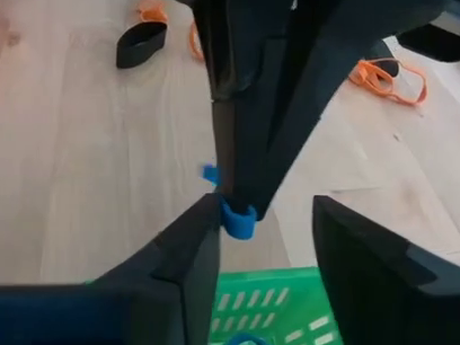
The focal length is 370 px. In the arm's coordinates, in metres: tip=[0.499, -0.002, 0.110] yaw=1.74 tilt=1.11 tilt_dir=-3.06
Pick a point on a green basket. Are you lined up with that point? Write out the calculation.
Green basket: at (271, 302)
Going straight down, the gripper lands at: (268, 208)
Offset right in the picture ≈ 0.022 m
Offset up in the picture ≈ 0.001 m
Picture right, in the arm's axes = (cos(yaw), sin(yaw)) = (cos(1.74), sin(1.74)) = (-0.168, 0.986)
Picture up, in the arm's axes = (-sin(yaw), cos(yaw)) = (-0.986, -0.168)
Move = offset right * picture right + offset up * picture up = 0.022 * (-0.168, 0.986) + 0.001 * (-0.986, -0.168) = (-0.005, 0.022) m
New position = tip + move = (0.499, -0.002) + (-0.005, 0.022) = (0.494, 0.020) m
Distance to move = sqrt((-0.005)^2 + 0.022^2) = 0.023 m
Lined up (within 0.02 m)? 0.023 >= 0.02, so no
